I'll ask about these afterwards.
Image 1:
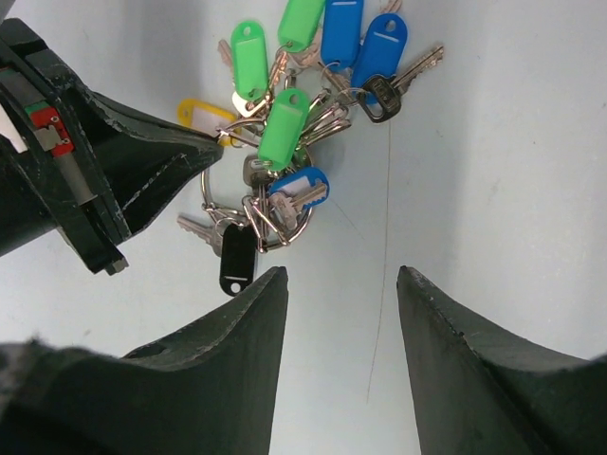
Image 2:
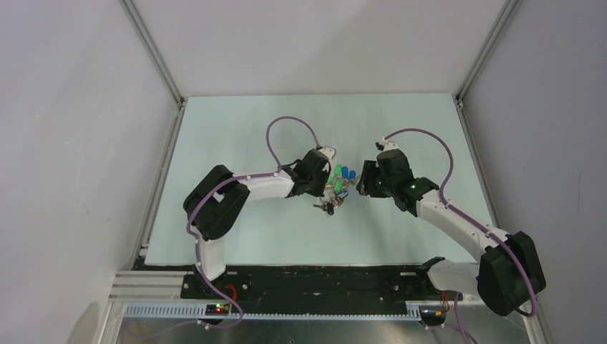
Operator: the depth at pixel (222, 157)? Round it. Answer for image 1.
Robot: Approximately 11 inches.
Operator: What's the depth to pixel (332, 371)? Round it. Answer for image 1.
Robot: Approximately 10 inches.
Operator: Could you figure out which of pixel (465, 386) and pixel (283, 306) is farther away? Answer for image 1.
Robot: Pixel (283, 306).
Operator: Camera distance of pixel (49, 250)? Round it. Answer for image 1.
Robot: Approximately 14 inches.
